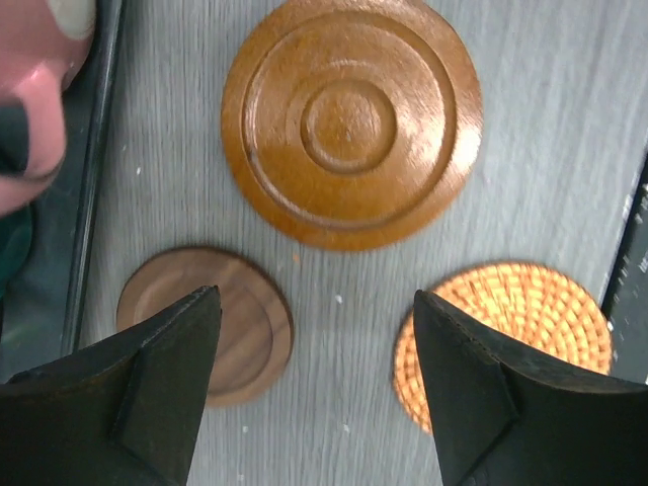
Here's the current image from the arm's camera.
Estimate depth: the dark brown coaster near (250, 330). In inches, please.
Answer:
8.6 in
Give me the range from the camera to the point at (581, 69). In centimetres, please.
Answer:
18.4 cm
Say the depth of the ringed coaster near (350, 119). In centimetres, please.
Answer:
18.8 cm
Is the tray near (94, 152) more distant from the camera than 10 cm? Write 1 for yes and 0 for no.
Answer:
1
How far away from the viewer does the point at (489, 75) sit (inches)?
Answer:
7.3 in
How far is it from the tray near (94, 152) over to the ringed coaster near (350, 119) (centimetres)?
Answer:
10.6 cm
